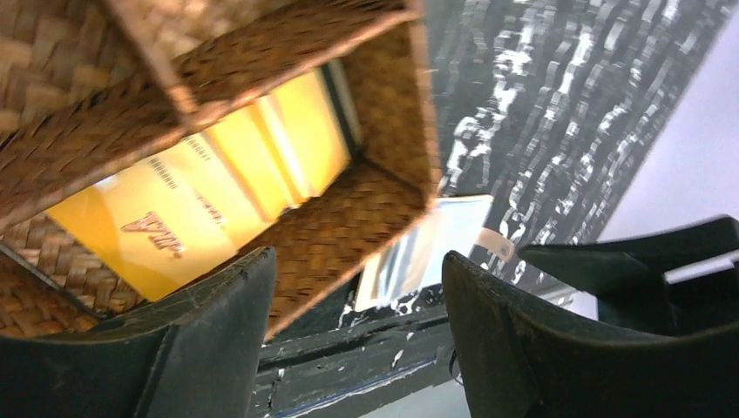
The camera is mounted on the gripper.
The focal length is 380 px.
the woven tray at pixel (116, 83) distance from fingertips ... 12.9 cm.
